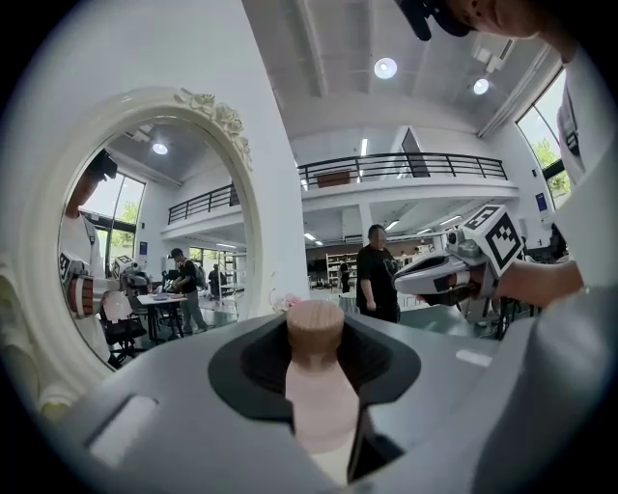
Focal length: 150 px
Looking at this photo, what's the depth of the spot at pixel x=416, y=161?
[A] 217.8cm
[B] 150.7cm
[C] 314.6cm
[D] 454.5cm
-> [C]
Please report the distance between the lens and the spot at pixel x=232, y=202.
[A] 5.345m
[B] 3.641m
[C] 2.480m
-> [B]
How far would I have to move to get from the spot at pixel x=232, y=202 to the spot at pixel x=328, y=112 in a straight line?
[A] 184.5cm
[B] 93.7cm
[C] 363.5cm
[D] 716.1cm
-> [C]
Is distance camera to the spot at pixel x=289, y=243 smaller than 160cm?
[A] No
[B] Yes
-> [B]
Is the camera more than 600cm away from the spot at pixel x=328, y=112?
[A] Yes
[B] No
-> [B]
